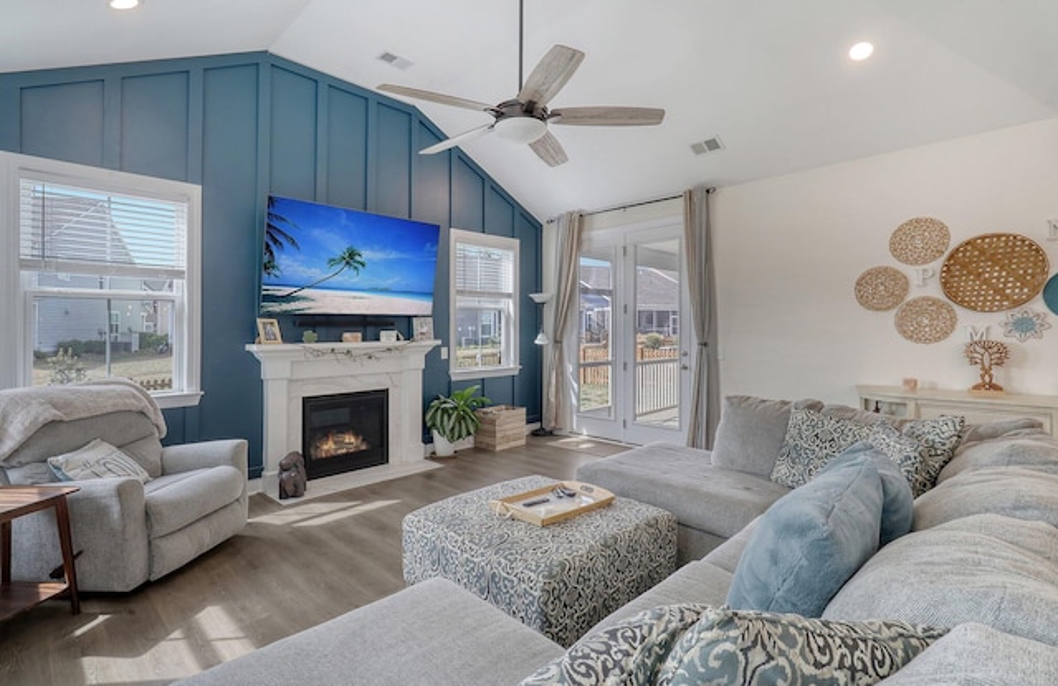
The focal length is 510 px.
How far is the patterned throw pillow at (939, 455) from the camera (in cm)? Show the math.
Endpoints: (928, 419), (928, 489)
Actual span: about 30.4 cm
Span in the image = 489 - 419 = 70 px
Depth = focal length * actual span / span in the image = 510 * 30.4 / 70 = 221.5 cm
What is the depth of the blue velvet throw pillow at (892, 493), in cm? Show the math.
Endpoints: (847, 447), (908, 533)
Actual span: about 28.7 cm
Span in the image = sqrt((908 - 847)^2 + (533 - 447)^2) = 105 px
Depth = focal length * actual span / span in the image = 510 * 28.7 / 105 = 139.4 cm
